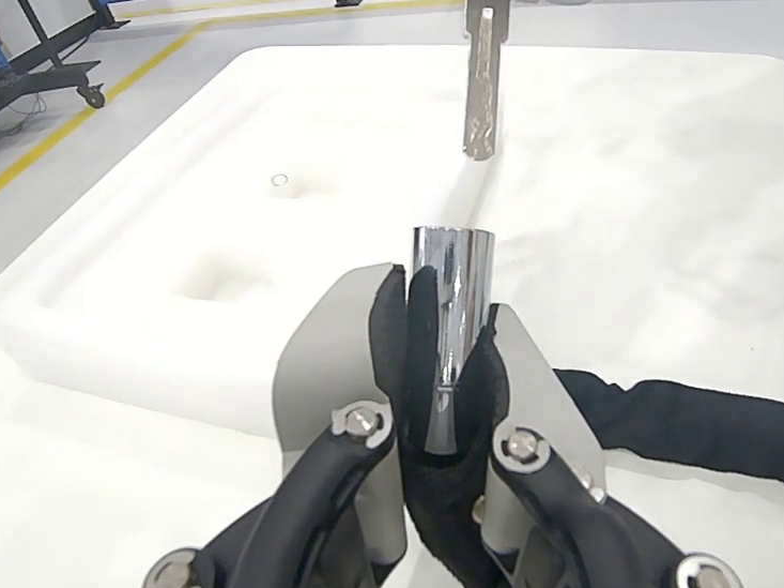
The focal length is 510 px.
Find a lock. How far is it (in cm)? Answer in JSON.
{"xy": [455, 279], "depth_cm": 11.5}
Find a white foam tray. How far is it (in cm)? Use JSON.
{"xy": [112, 344], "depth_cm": 22.3}
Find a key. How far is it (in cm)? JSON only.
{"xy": [481, 85], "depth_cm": 11.7}
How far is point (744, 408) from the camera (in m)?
0.212
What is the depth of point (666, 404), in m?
0.216
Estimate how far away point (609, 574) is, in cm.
6.8
